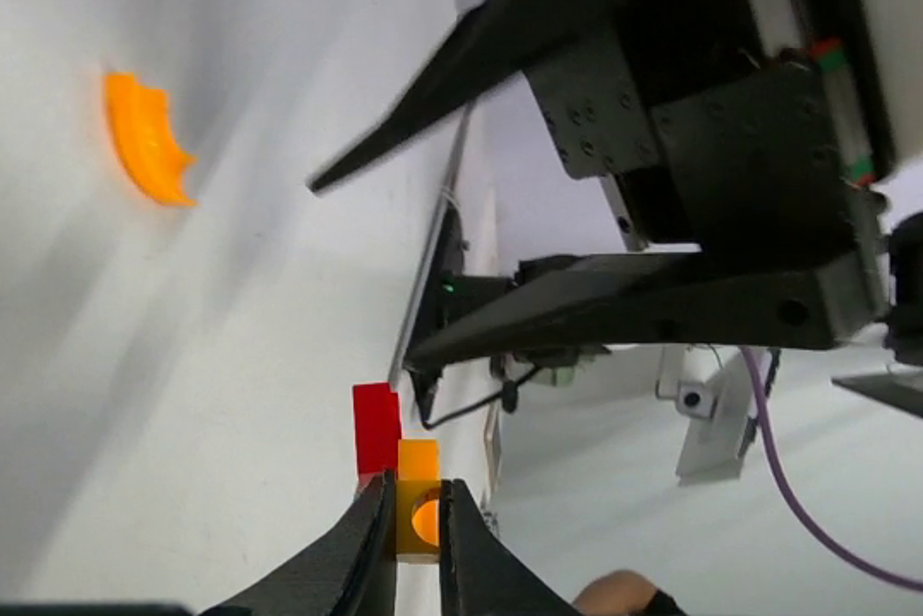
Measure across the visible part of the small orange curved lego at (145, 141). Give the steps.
Actual size ~ 1.7 cm
Edge pixels: (119, 153), (171, 130)
Size in pixels = sqrt((171 - 119)**2 + (153 - 130)**2) = 57 px
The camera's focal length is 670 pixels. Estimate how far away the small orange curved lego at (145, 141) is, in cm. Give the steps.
Depth = focal length * actual size / size in pixels = 670 * 1.7 / 57 = 20.0 cm
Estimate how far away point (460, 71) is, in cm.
15.7
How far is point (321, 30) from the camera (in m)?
0.322
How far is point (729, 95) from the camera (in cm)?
14.6
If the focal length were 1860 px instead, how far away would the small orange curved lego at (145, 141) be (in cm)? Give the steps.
Depth = focal length * actual size / size in pixels = 1860 * 1.7 / 57 = 55.5 cm
